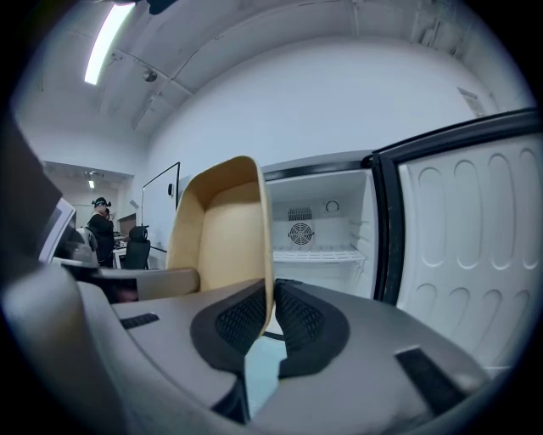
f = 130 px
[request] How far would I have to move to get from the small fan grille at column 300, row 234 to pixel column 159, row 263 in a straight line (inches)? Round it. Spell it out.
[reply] ninety-eight inches
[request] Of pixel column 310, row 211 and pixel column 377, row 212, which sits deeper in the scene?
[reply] pixel column 310, row 211
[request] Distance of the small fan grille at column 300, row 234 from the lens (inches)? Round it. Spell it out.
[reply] eighteen inches
